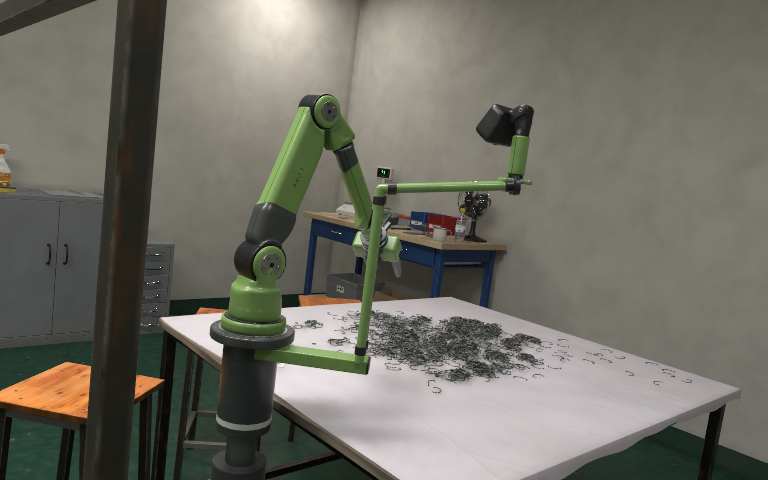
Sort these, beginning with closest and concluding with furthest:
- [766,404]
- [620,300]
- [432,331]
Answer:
[432,331], [766,404], [620,300]

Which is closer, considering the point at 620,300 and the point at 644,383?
the point at 644,383

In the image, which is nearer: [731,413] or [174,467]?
[174,467]

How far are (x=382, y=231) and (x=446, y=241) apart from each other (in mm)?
2415

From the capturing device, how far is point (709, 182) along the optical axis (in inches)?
125.65

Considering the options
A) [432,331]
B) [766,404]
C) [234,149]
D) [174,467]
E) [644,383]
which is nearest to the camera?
[644,383]

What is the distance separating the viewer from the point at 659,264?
11.080 feet

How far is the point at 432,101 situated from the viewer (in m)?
4.688

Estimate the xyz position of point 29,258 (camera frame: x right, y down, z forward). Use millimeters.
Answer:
(-2060, 107, 3557)

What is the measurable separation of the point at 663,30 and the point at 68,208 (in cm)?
357.0

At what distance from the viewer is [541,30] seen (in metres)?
3.971

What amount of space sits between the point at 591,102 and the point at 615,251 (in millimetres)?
912

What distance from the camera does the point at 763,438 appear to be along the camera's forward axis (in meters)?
2.986

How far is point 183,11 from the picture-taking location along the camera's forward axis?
4359 mm

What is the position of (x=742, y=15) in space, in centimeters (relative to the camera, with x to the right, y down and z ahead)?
(180.9, -113.3, 308.9)

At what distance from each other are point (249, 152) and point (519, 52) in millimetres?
2202

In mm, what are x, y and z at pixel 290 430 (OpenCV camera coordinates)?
(-431, 879, 2824)

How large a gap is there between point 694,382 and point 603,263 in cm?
177.8

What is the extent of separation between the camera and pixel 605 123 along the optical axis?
142.88 inches

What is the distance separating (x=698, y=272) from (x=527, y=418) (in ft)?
7.349

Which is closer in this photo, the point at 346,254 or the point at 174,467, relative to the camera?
the point at 174,467

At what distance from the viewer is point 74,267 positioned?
3727 mm

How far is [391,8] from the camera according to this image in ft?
16.583
